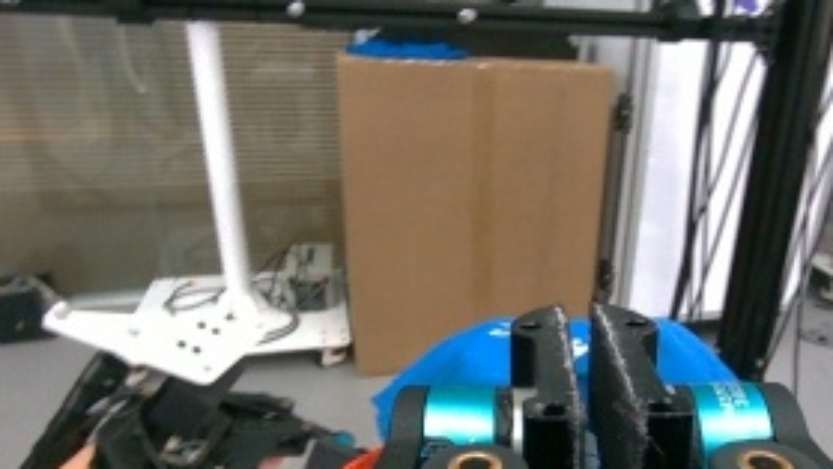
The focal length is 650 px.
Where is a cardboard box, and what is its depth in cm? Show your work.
Location: (476, 195)
Opposite edges: (344, 215), (601, 215)
Span in pixels = 601 − 344 = 257 px
Physical span ≈ 71.9 cm
Depth = focal length × physical span / span in pixels = 650 × 71.9 / 257 = 181.8 cm
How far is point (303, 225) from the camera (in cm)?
230.4
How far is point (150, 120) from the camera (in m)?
2.019
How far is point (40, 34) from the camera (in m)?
1.837
